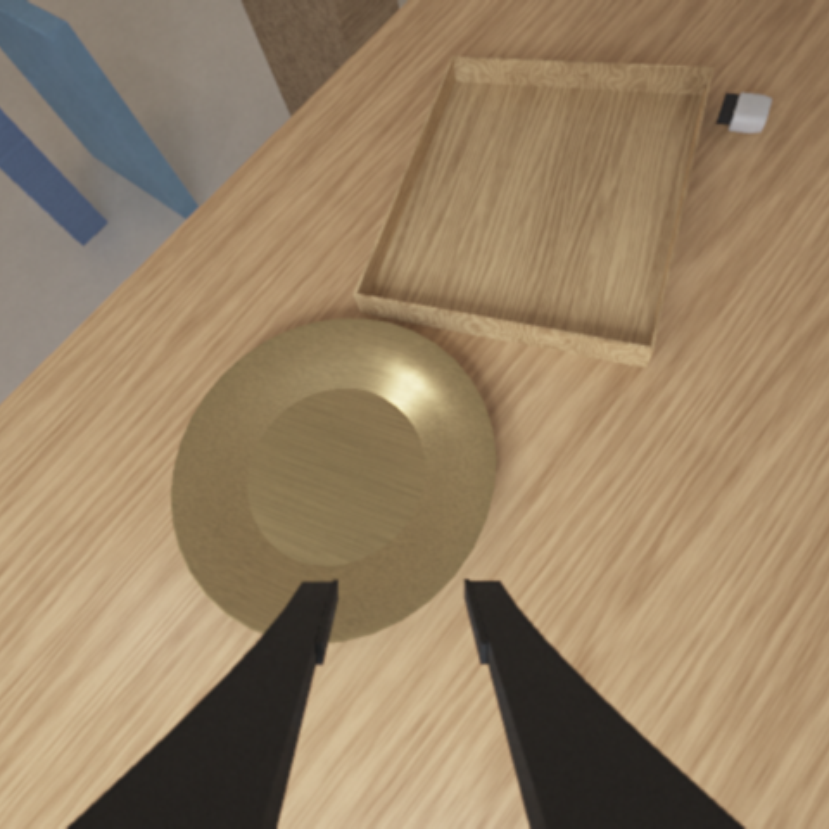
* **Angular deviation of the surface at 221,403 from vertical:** 66°
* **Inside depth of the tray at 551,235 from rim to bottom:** 0.022 meters
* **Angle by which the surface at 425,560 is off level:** 24°
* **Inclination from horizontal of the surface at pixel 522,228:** 0°
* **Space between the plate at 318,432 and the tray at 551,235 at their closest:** 0.015 meters
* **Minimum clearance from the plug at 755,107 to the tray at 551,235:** 0.011 meters
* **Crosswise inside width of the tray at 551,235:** 0.194 meters
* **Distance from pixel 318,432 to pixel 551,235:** 0.217 meters
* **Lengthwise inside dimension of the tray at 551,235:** 0.233 meters
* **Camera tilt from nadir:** 25°
